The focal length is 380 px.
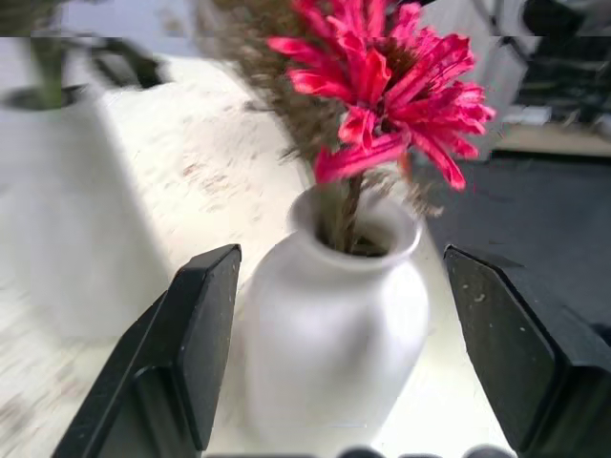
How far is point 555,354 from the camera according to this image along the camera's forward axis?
61 millimetres

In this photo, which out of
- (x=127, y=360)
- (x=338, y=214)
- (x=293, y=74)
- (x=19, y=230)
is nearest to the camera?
(x=127, y=360)

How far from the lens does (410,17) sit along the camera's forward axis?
0.302 feet

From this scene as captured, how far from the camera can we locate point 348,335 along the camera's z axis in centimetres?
13.4

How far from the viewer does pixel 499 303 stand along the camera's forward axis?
0.08 metres

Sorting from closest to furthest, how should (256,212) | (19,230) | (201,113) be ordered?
1. (19,230)
2. (256,212)
3. (201,113)

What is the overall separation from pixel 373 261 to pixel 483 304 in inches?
1.71

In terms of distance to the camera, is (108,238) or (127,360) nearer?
(127,360)

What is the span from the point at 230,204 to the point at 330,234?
241 millimetres

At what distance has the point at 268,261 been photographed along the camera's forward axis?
0.505ft

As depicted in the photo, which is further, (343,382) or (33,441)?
(33,441)

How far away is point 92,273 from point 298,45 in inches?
6.98

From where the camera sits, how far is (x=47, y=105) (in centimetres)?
15.5

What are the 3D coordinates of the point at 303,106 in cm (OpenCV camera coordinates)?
(-0.1, -3.4, 10.2)

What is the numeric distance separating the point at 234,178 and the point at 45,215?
22.7 cm

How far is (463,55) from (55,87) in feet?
0.51

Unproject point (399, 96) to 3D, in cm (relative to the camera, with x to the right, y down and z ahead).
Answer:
(2.2, -3.2, 8.9)

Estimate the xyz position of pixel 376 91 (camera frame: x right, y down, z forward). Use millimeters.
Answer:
(17, -33, 89)

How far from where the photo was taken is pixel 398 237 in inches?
5.44

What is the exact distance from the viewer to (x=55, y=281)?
207 millimetres

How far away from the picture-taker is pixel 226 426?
20.6cm

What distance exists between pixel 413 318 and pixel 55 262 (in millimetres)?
185

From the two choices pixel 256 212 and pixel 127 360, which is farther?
pixel 256 212
